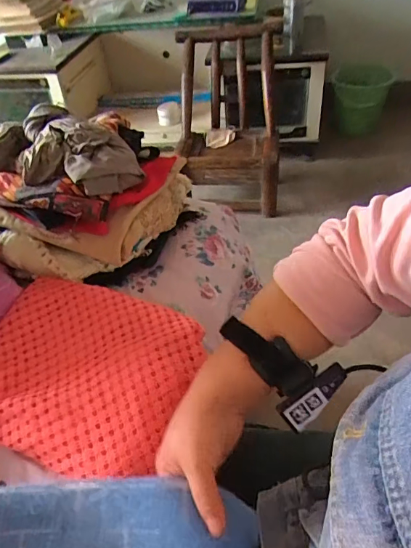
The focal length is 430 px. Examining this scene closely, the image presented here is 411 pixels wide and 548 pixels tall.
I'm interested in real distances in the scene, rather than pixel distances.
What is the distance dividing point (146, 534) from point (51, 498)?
0.090 meters

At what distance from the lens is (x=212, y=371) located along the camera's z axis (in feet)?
1.229

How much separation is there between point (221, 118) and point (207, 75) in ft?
0.745

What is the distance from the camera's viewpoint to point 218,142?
153.5 centimetres

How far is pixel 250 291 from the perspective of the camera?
0.708 m

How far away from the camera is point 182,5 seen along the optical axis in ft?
4.812

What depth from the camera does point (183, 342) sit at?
1.484 feet

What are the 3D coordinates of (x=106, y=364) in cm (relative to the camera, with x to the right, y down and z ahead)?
(-10.1, 9.2, 43.9)

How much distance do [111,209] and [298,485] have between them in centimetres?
36.3

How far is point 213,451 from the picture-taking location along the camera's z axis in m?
0.355

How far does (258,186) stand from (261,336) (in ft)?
3.825

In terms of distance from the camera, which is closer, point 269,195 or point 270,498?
point 270,498

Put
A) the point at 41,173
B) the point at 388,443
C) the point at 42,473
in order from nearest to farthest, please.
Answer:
the point at 388,443
the point at 42,473
the point at 41,173

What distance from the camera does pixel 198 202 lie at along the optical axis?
69.8 cm

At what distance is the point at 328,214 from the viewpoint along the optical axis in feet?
5.470

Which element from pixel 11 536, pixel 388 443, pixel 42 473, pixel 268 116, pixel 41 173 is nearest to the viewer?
pixel 388 443

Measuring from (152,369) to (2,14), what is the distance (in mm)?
1579

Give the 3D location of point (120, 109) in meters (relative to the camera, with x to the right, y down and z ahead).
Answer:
(-0.394, -0.767, 2.007)

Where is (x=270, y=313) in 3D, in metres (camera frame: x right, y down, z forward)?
(0.057, 0.035, 0.377)

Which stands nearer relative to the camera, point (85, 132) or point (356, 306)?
point (356, 306)

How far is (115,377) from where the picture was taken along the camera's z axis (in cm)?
42.4

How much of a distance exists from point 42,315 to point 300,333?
306 mm

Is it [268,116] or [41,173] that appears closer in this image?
[41,173]
